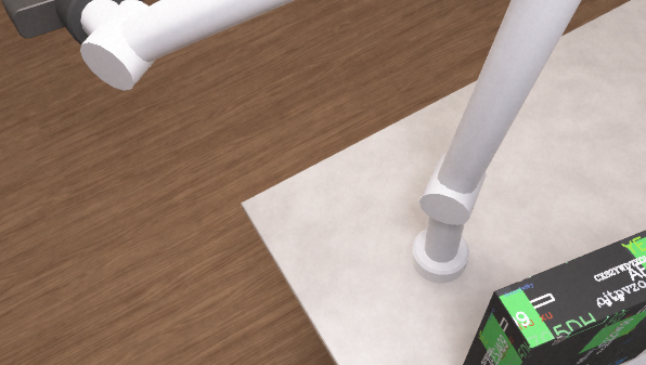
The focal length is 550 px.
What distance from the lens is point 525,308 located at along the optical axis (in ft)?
1.525

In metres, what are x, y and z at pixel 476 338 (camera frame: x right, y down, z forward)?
(0.152, 0.156, 0.565)

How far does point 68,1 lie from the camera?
1.735 feet

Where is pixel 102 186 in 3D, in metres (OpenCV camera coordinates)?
(-0.782, 0.015, 1.897)

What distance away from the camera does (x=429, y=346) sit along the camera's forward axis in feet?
2.407

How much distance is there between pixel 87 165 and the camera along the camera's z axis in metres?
1.959

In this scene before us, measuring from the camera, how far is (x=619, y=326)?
0.505 m

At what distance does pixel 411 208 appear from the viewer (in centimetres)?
85.4

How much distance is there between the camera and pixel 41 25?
0.562 m

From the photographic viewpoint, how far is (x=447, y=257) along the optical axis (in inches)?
29.47

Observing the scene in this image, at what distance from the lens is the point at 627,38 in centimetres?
101.9

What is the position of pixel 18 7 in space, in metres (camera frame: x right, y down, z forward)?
(-0.314, -0.181, 0.546)
